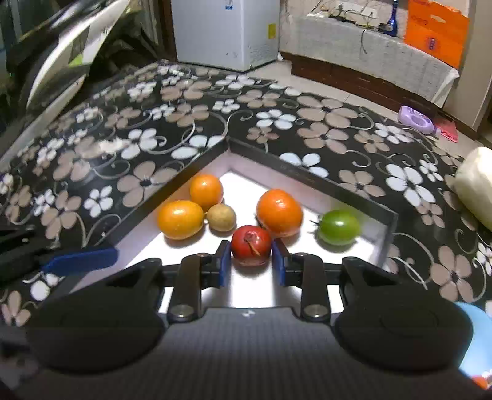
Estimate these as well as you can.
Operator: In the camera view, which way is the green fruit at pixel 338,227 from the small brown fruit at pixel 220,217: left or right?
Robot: right
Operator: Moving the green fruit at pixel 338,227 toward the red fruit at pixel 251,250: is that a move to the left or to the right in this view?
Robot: left
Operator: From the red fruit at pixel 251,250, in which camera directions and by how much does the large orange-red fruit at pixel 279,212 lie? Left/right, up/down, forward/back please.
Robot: 2.1 cm right, 1.9 cm up and 3.7 cm forward
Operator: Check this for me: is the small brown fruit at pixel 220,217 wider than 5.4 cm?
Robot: no
